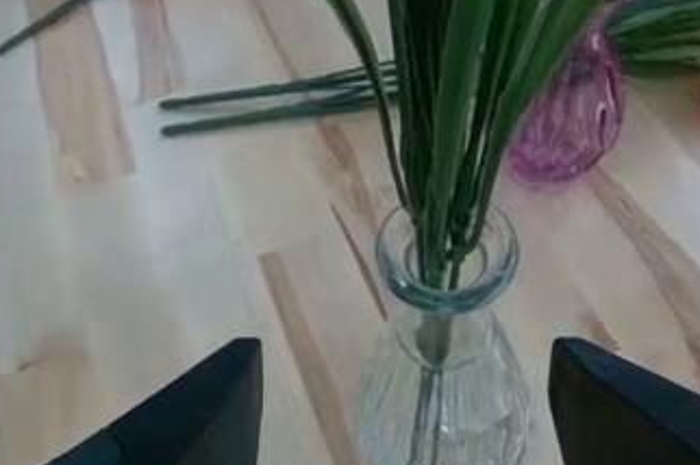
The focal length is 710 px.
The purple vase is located 0.247m from the end effector's fingertips.
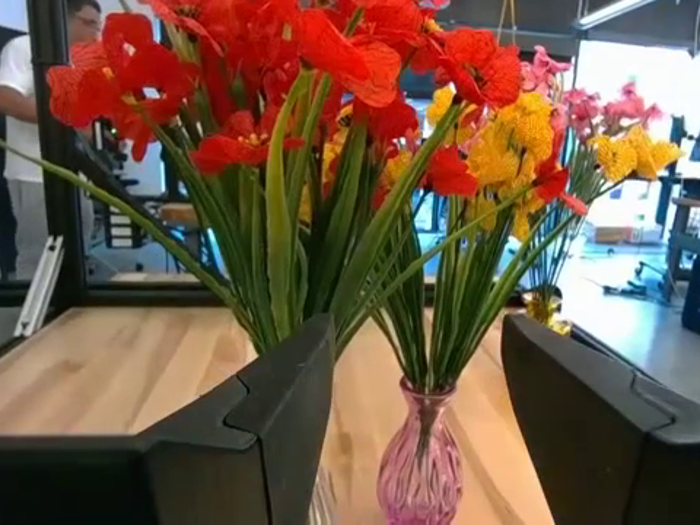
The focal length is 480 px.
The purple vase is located 0.221m from the end effector's fingertips.
